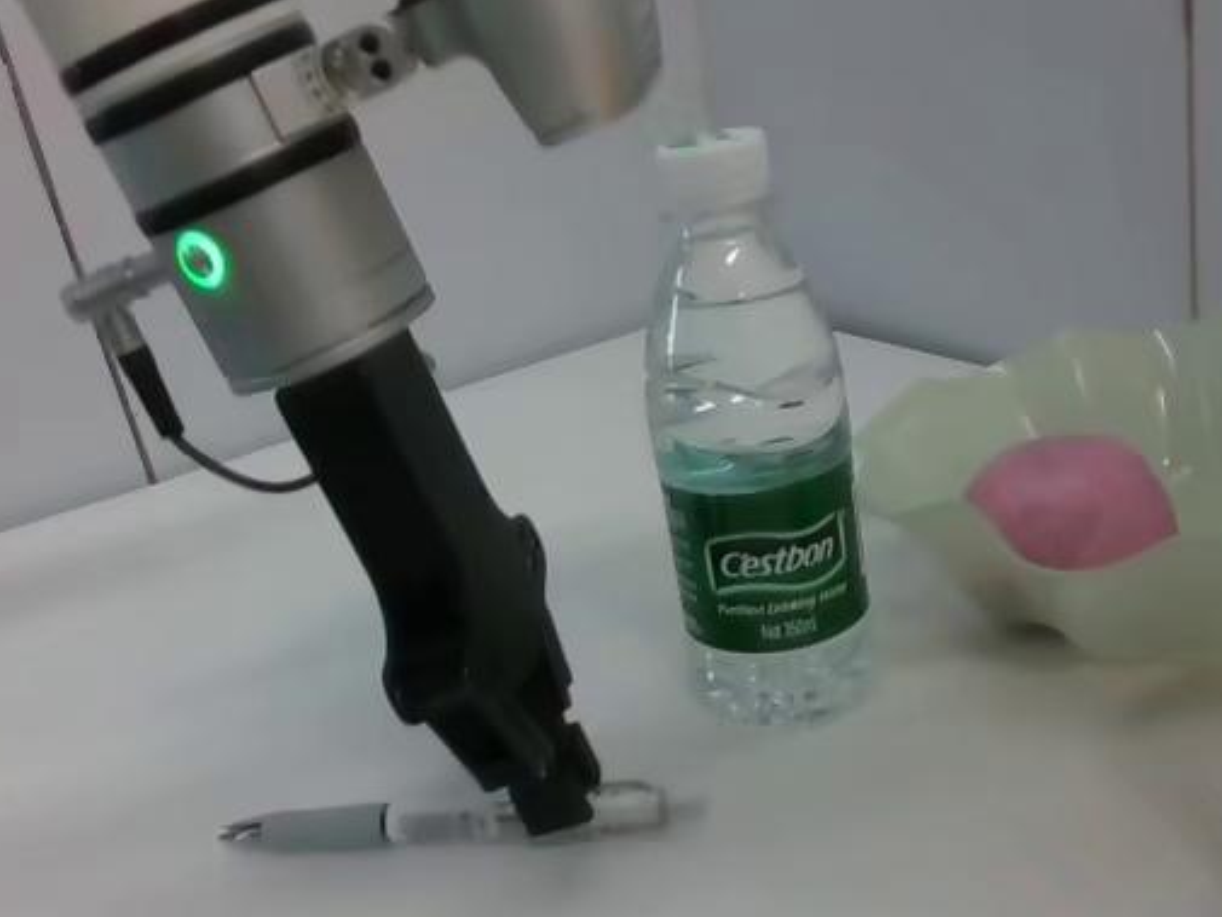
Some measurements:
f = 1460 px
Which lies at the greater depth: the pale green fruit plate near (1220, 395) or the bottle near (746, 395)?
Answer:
The pale green fruit plate
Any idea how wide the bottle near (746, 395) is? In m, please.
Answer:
~0.058 m
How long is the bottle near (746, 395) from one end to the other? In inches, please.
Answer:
~7.1 in
